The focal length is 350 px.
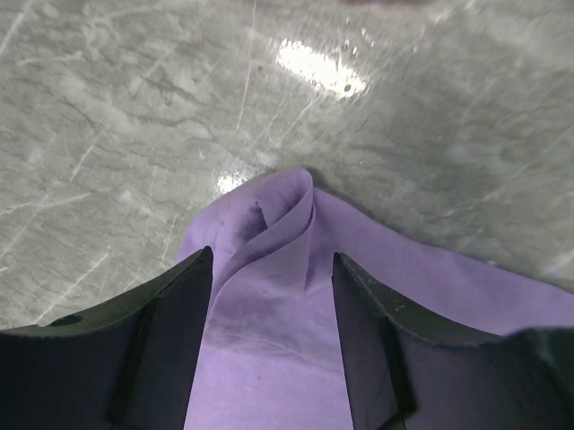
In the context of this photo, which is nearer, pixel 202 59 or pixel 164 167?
pixel 202 59

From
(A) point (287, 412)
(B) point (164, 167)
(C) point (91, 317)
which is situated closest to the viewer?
(C) point (91, 317)

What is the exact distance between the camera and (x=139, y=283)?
22.8cm

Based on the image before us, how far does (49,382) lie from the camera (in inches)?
2.08

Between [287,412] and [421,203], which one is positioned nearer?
[421,203]

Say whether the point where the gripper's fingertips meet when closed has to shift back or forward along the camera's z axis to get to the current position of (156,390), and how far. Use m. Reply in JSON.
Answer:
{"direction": "back", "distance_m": 0.062}

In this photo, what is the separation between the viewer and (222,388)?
0.236m

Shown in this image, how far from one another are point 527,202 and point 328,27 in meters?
0.121

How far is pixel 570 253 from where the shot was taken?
16.1 cm

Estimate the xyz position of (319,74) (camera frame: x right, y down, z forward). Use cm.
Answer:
(1.6, -6.7, 16.5)

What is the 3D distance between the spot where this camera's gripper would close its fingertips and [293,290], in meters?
0.045

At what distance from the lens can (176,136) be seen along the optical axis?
0.192 m

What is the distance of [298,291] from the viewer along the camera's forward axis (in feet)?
0.617

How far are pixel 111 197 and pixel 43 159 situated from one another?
52mm

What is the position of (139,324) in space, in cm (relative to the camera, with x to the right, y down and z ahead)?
(-3.2, 2.4, 7.7)

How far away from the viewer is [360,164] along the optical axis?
17.3cm

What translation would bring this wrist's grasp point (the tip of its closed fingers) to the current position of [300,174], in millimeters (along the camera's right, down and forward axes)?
(13, -39, 22)

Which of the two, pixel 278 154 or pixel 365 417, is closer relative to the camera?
pixel 365 417

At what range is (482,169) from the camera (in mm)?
160

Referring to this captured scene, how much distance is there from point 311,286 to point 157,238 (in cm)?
9.9

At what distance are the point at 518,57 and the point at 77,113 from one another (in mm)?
226

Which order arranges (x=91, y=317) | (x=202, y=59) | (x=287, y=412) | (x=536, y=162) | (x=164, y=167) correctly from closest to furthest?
(x=91, y=317) < (x=536, y=162) < (x=202, y=59) < (x=164, y=167) < (x=287, y=412)

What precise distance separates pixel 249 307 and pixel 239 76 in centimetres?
12.2

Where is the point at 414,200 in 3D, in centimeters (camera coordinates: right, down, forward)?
(6.3, -0.8, 17.1)

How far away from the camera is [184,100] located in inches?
7.28

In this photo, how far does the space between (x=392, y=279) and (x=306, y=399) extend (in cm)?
10.4

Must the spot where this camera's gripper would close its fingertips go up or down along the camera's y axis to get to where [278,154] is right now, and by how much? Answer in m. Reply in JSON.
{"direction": "up", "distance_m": 0.050}
